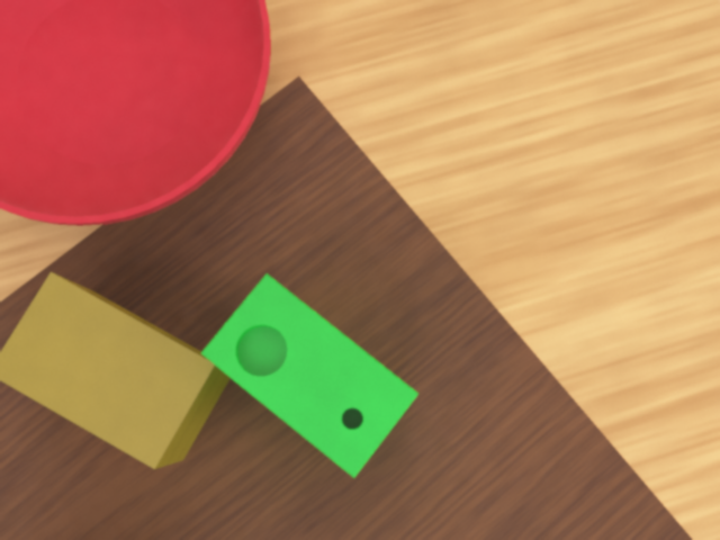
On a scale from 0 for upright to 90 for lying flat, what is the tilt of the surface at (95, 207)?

Roughly 48°

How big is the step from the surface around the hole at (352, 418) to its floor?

Roughly 0.015 metres

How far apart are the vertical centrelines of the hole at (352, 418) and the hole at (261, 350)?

Roughly 0.041 metres

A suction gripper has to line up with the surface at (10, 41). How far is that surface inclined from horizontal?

Roughly 24°

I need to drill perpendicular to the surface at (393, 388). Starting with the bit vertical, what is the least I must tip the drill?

Roughly 0°

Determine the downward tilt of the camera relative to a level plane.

Roughly 80°

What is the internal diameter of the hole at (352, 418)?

Roughly 0.008 metres

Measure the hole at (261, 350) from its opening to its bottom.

Roughly 0.006 metres

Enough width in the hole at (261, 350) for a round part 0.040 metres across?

No

